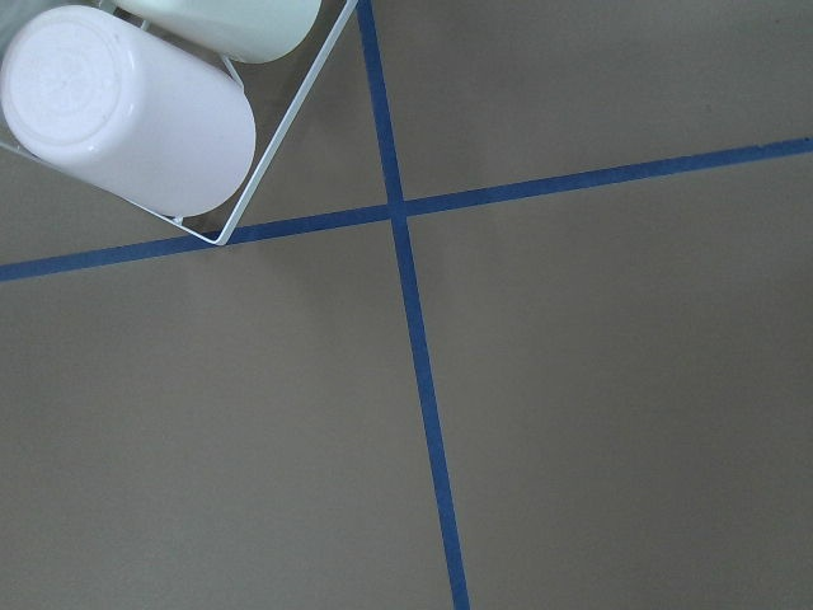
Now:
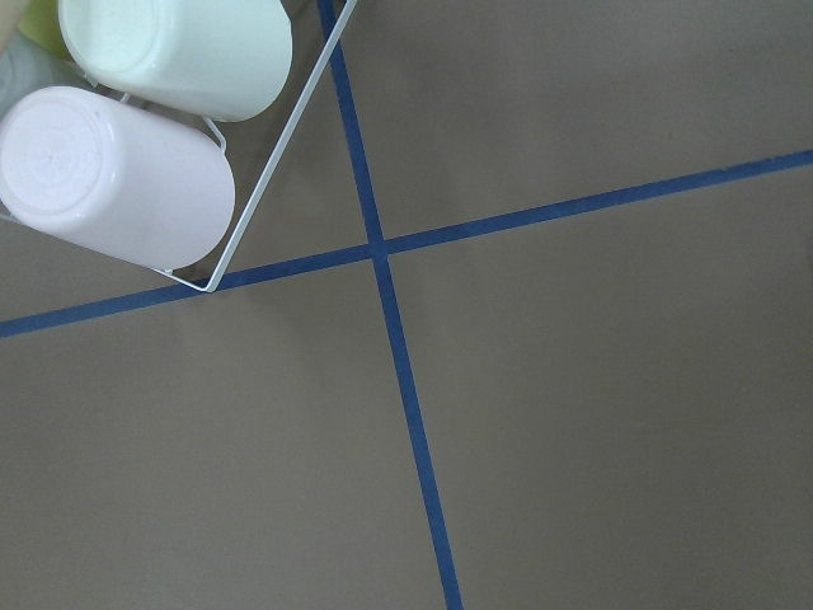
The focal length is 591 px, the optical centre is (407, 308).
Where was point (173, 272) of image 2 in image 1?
[183, 221]
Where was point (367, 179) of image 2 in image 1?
[390, 136]
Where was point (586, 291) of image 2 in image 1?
[610, 265]
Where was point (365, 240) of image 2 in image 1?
[384, 200]
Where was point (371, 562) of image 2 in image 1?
[374, 530]
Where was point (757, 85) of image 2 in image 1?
[801, 60]
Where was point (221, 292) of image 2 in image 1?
[232, 247]
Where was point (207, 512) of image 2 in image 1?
[209, 472]
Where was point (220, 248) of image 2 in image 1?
[233, 200]
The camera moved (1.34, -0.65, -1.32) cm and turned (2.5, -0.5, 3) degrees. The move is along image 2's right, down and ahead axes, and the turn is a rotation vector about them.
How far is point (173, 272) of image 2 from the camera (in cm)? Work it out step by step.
Match in image 1: (183, 221)
Lens distortion: small
With the camera's turn undone = (183, 221) rotated by (-2.5, 0.5, -3) degrees = (186, 259)
Shift in x = 186 - 173 = 13 px
Pixels from centre = 186 - 407 = -221 px
Depth = (focal length × move right - pixels from centre × move ahead) / shift = (591 × 1.34 - (-221) × (-1.32)) / 13 = (791.94 - 291.72) / 13 = 500.22 / 13 = 38.5 cm
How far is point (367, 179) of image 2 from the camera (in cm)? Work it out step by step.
Match in image 1: (390, 136)
Lens distortion: small
With the camera's turn undone = (390, 136) rotated by (-2.5, 0.5, -3) degrees = (387, 165)
Shift in x = 387 - 367 = 20 px
Pixels from centre = 387 - 407 = -20 px
Depth = (focal length × move right - pixels from centre × move ahead) / shift = (591 × 1.34 - (-20) × (-1.32)) / 20 = (791.94 - 26.4) / 20 = 765.54 / 20 = 38.3 cm
